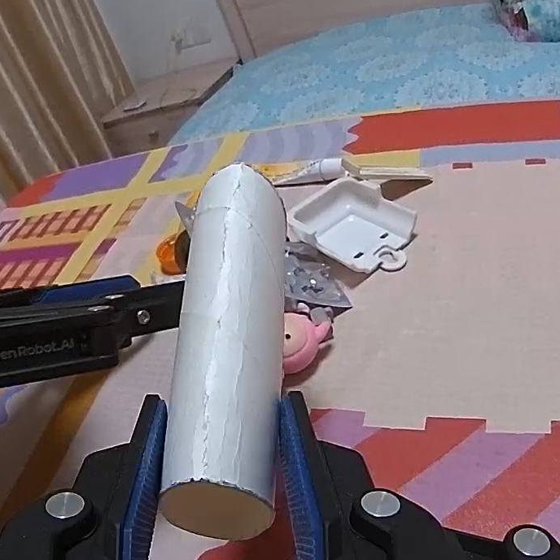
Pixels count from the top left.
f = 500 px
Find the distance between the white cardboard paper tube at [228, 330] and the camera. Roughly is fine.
12 centimetres
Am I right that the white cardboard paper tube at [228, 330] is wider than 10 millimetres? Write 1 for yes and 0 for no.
1
